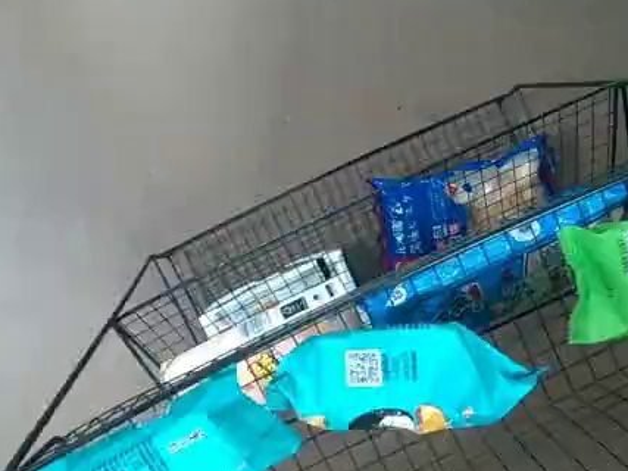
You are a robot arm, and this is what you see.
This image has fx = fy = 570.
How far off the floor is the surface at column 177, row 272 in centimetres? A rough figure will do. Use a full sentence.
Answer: The surface at column 177, row 272 is 0 cm above the floor.
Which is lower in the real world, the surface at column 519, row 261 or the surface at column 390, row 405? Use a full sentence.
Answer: Of the surface at column 519, row 261 and the surface at column 390, row 405, the surface at column 519, row 261 is lower.
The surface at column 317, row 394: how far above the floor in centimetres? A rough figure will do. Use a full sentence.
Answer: The surface at column 317, row 394 is 40 cm above the floor.
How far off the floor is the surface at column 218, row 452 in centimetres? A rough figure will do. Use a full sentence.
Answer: The surface at column 218, row 452 is 39 cm above the floor.
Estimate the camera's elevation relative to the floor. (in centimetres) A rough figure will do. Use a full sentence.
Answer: The lens's height over the floor is 63 cm.
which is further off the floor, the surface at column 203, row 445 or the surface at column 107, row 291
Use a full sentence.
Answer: The one that's higher is the surface at column 203, row 445.
